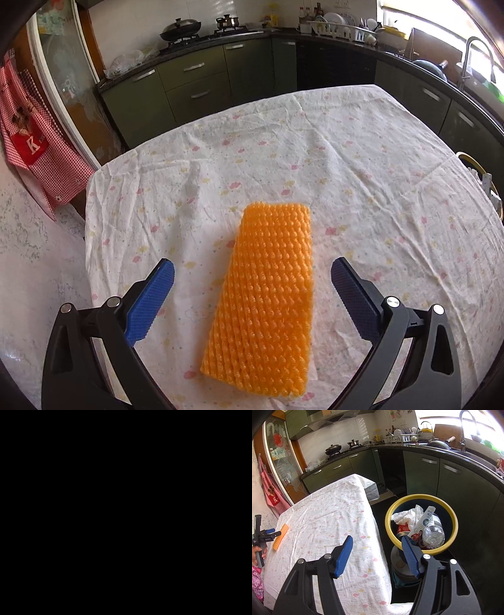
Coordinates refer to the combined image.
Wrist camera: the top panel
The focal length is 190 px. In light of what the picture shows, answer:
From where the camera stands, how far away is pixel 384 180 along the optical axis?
0.608ft

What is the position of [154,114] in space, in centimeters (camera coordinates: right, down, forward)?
(-65.8, -64.1, 111.1)

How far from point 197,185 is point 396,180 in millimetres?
236

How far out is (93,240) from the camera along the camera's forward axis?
179 mm

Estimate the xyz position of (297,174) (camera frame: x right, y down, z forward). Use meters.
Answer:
(0.051, -0.036, 0.203)

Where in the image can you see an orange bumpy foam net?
(268, 284)

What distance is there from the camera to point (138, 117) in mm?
1059

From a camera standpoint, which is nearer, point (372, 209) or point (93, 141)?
point (372, 209)

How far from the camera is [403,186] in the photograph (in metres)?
0.177

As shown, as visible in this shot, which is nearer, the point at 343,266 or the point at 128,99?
the point at 343,266

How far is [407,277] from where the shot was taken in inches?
4.77

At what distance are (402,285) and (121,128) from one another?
150.4cm

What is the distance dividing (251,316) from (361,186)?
169 millimetres

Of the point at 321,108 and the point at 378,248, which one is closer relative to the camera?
the point at 378,248

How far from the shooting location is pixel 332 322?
11.5 cm

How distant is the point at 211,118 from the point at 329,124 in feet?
0.583

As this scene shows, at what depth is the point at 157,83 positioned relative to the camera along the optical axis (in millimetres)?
964

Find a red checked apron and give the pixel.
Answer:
(34, 142)

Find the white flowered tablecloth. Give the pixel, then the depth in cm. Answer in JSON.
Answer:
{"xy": [361, 164], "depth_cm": 20.3}

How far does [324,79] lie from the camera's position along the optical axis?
0.926 m
